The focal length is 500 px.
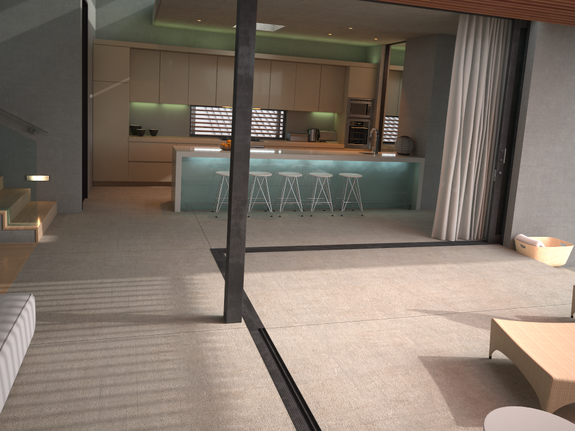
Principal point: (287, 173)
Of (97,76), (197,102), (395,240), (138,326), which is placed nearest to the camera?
(138,326)

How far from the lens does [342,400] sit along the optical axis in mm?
2933

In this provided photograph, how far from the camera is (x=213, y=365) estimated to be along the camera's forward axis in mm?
3204

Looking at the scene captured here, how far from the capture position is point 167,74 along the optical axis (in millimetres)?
9138

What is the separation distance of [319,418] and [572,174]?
5453mm

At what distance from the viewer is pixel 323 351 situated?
3512 millimetres

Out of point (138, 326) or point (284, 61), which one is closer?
point (138, 326)

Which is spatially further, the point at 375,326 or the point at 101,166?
the point at 101,166

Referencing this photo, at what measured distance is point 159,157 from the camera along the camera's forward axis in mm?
9110

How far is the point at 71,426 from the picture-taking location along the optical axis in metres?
2.54

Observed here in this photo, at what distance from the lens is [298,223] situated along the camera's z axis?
23.3ft

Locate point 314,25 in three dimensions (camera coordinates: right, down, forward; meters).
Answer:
(0.44, -2.41, 8.05)

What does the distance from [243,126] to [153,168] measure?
5.92 meters

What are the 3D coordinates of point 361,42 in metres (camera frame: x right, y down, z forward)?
(1.47, -2.61, 9.83)

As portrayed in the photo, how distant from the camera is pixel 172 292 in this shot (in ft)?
14.3

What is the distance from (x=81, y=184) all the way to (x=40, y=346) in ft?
13.3

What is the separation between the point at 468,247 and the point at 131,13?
7076 mm

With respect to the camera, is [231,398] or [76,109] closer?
[231,398]

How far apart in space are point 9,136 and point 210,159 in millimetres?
2837

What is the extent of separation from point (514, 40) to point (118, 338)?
223 inches

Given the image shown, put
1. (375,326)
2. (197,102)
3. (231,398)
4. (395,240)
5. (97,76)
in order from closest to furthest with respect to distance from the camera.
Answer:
(231,398), (375,326), (395,240), (97,76), (197,102)

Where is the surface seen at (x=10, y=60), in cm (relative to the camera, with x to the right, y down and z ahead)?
(-356, -146, 638)

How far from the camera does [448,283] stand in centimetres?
505
